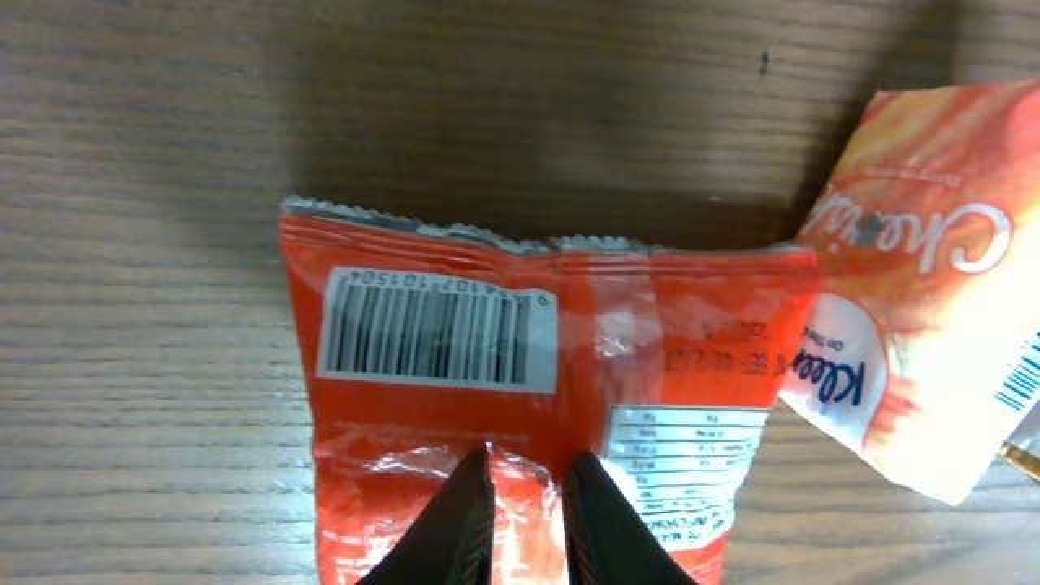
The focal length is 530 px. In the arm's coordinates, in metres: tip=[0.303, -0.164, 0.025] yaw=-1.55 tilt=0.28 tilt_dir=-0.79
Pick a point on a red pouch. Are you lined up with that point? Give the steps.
Red pouch: pixel (486, 374)
Going straight down, the gripper lands at: (518, 479)
Error right in the image ≈ -0.005 m
Error up in the image ≈ 0.019 m
Image right, in the arm's axes = (cos(yaw), sin(yaw)) = (cos(-1.55), sin(-1.55)) = (0.021, -1.000)
Image up, in the arm's axes = (-sin(yaw), cos(yaw)) = (1.000, 0.021)
Move = error right · image right + error up · image up = -0.005 · (0.021, -1.000) + 0.019 · (1.000, 0.021) = (0.019, 0.005) m
Goal = tip + move = (0.303, -0.164) + (0.019, 0.005) = (0.322, -0.159) m
Length of the move = √(0.019² + 0.005²) = 0.01965 m
Lined up (within 0.02 m)? 0.01965 < 0.02, so yes
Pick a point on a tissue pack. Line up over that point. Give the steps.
Tissue pack: pixel (927, 309)
Going straight down, the gripper lands at: (518, 479)
Error right in the image ≈ 0.073 m
Error up in the image ≈ 0.030 m
Image right, in the arm's axes = (cos(yaw), sin(yaw)) = (cos(-1.55), sin(-1.55)) = (0.021, -1.000)
Image up, in the arm's axes = (-sin(yaw), cos(yaw)) = (1.000, 0.021)
Move = error right · image right + error up · image up = 0.073 · (0.021, -1.000) + 0.030 · (1.000, 0.021) = (0.032, -0.072) m
Goal = tip + move = (0.303, -0.164) + (0.032, -0.072) = (0.335, -0.236) m
Length of the move = √(0.032² + (-0.072)²) = 0.079 m
Lined up before moving (within 0.02 m)? 0.079 ≥ 0.02, so no
